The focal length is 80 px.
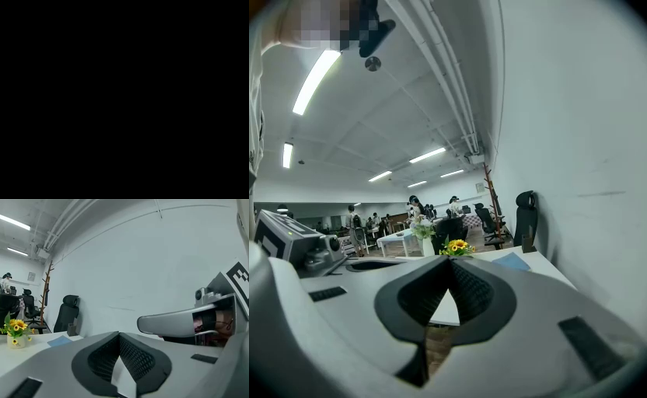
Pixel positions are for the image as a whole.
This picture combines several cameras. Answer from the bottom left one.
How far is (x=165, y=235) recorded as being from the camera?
579 mm

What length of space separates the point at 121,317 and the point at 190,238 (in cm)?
91.6

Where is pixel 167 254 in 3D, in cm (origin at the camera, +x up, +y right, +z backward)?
(34.8, 35.5, -57.3)

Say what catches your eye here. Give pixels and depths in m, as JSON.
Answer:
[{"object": "notebook", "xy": [60, 340], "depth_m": 0.494}]

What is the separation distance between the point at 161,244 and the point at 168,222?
0.285 metres

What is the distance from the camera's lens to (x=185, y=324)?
0.084 m

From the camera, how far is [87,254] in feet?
3.658

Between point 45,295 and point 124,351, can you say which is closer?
point 124,351

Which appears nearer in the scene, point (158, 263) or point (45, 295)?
point (158, 263)

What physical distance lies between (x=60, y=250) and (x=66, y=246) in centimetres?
55.9

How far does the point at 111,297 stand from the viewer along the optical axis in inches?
31.53

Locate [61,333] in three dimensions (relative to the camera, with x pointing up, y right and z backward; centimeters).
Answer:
(-34.1, -57.7, -62.3)

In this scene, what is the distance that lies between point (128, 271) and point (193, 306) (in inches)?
23.27

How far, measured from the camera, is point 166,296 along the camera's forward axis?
0.567 meters

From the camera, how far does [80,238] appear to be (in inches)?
54.45

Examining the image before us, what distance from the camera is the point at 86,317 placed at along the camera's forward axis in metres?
0.965

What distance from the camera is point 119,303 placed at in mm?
749

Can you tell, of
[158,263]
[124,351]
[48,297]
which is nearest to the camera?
[124,351]
